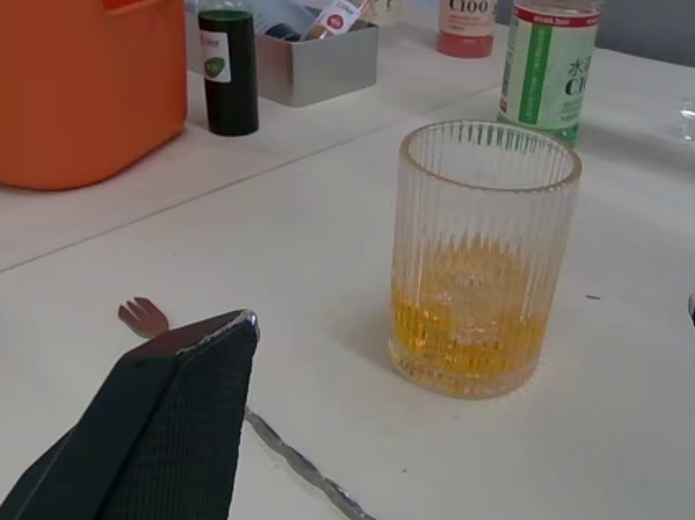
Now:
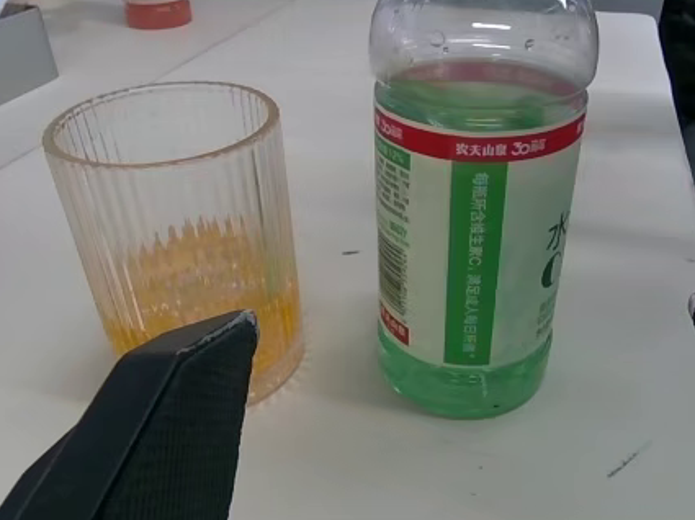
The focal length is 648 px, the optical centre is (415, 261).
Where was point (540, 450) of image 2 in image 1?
out of view
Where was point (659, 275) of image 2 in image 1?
out of view
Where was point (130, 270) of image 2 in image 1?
[424, 261]
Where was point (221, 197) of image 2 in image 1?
[512, 224]
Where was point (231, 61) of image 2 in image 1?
hidden
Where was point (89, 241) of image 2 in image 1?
[402, 231]
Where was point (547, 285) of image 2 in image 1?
out of view
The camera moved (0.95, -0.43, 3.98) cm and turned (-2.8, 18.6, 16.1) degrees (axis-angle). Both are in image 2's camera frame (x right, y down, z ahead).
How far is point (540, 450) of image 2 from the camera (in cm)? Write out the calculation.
In image 1: out of view, so can't triangulate
Estimated depth: about 20.6 cm
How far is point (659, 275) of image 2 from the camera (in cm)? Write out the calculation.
In image 1: out of view, so can't triangulate
Estimated depth: about 28.7 cm
